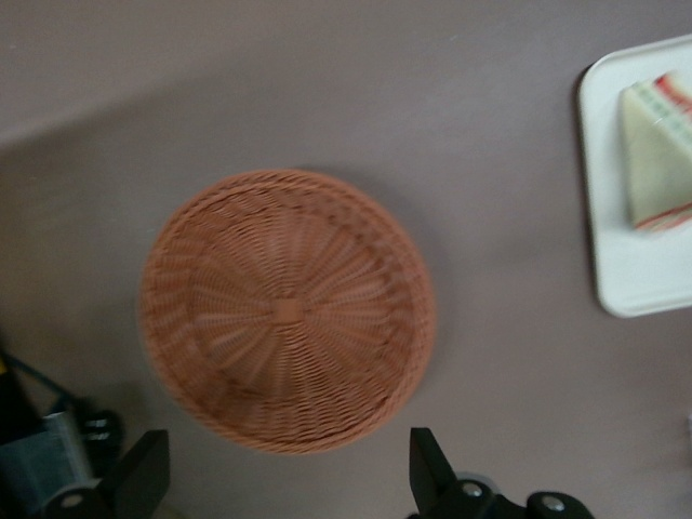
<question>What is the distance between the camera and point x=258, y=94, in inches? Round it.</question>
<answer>17</answer>
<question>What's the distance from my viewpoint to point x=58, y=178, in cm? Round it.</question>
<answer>45</answer>
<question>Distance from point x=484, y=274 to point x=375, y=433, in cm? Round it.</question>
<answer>22</answer>
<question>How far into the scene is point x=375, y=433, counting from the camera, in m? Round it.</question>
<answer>0.49</answer>
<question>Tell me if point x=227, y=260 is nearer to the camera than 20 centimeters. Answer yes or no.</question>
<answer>no</answer>
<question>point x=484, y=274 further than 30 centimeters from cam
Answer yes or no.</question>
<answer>yes</answer>
